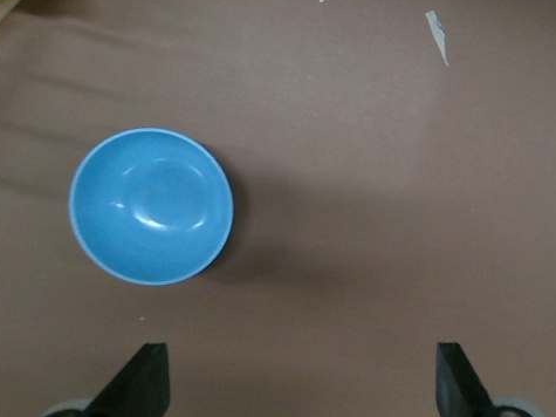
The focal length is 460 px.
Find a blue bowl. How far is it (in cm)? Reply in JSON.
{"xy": [150, 198], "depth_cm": 41.6}
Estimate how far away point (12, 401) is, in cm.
44.3
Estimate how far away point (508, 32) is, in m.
0.438
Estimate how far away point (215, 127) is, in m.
0.427
